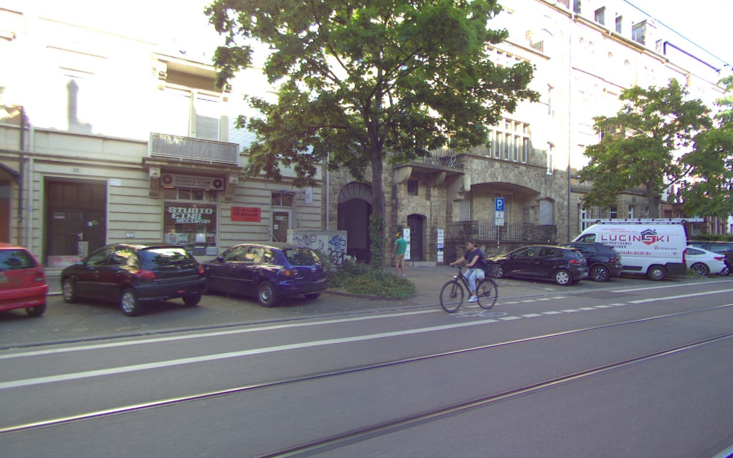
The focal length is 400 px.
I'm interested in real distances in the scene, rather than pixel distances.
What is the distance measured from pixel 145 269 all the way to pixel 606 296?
38.4 ft

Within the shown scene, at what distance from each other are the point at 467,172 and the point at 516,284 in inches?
350

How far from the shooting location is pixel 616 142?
17651 millimetres

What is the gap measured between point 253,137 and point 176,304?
6718 millimetres

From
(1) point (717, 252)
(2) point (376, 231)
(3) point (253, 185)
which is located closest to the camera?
(2) point (376, 231)

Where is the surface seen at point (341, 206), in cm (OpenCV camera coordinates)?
(-154, -138, 2506)

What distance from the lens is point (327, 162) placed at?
1575 cm

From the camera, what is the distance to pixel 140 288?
8005 mm

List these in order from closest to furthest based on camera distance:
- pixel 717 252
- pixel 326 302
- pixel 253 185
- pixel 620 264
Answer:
pixel 326 302
pixel 253 185
pixel 620 264
pixel 717 252

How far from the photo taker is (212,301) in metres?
9.46

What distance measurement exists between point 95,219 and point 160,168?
10.4ft

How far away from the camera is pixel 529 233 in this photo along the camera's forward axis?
75.4ft

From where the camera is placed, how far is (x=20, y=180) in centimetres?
1302

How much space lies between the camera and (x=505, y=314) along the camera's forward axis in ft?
27.1

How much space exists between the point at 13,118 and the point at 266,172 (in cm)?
806

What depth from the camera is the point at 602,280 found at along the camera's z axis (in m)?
15.6

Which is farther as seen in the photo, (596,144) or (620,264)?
(596,144)

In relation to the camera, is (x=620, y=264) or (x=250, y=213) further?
(x=620, y=264)

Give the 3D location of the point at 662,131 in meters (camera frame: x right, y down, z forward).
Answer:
(13.87, -4.37, 18.92)

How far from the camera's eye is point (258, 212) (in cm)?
1698

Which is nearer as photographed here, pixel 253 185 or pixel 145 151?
pixel 145 151

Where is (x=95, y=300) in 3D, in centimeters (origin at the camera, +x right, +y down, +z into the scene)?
(-634, 160, 932)

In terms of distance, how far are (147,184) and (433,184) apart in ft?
44.1
